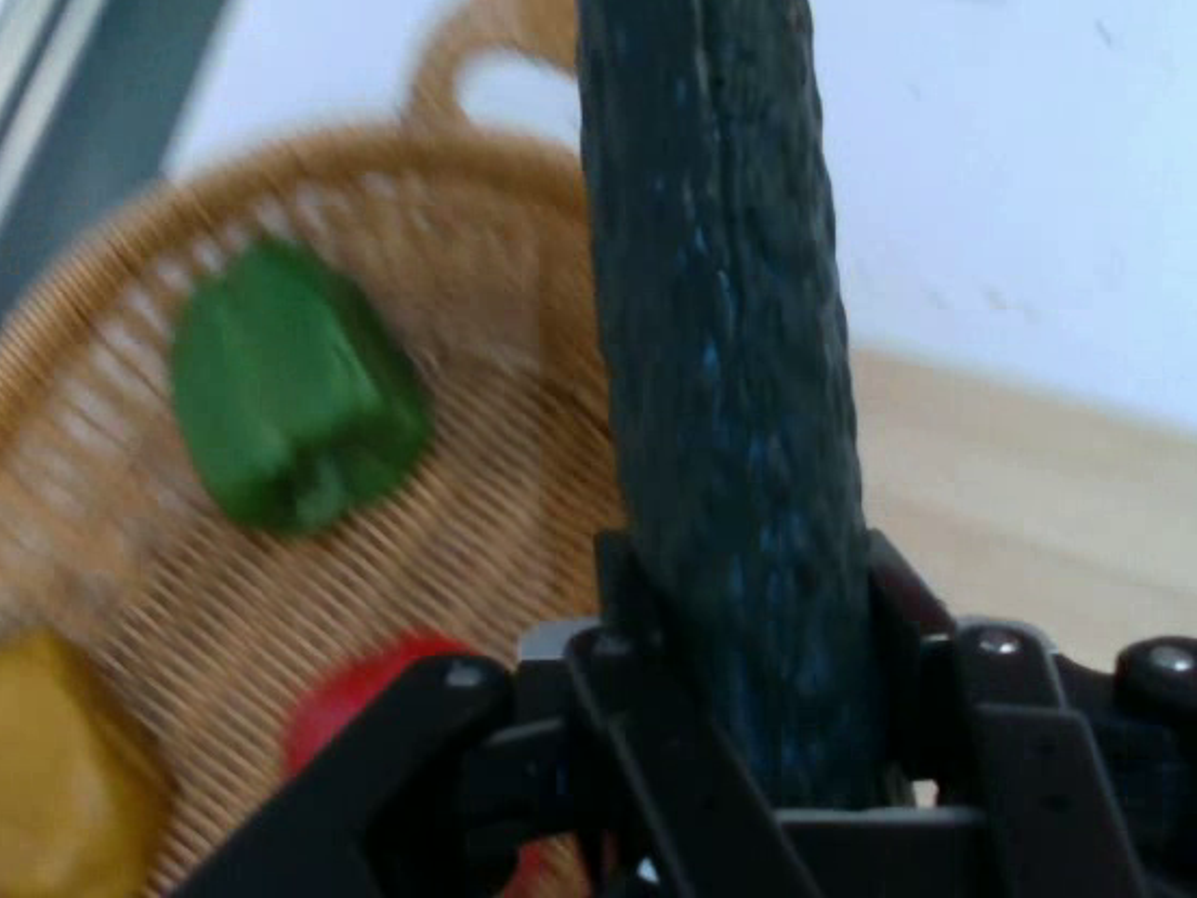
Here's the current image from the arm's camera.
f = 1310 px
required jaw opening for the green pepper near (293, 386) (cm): 7
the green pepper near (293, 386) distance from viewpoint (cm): 38
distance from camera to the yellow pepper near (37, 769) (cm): 38
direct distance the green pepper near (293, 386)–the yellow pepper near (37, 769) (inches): 5
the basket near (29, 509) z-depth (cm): 43
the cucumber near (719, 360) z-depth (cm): 14
